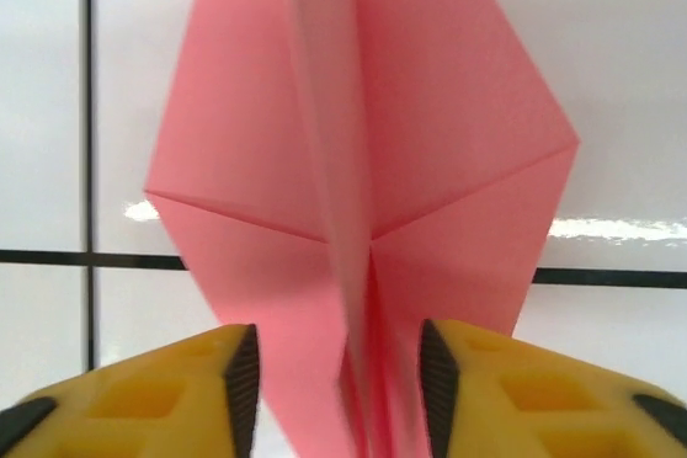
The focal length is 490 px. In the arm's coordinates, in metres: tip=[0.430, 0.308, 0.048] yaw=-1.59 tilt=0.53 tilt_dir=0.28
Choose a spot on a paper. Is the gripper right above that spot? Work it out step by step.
Paper: pixel (367, 147)
Spot straight below the gripper: (352, 324)
Gap right in the image: about 0.003 m
Gap up in the image: about 0.040 m
Image right, in the arm's axes = (cos(yaw), sin(yaw)) = (cos(-1.59), sin(-1.59)) = (-0.019, -1.000)
Image up, in the arm's axes = (-sin(yaw), cos(yaw)) = (1.000, -0.019)
Move = gap right * image right + gap up * image up = 0.003 * (-0.019, -1.000) + 0.040 * (1.000, -0.019) = (0.040, -0.004) m
New position = tip + move = (0.430, 0.308) + (0.040, -0.004) = (0.470, 0.304) m
Length of the move = sqrt(0.040^2 + (-0.004)^2) = 0.040 m
Lined up (within 0.02 m)? 0.040 >= 0.02, so no
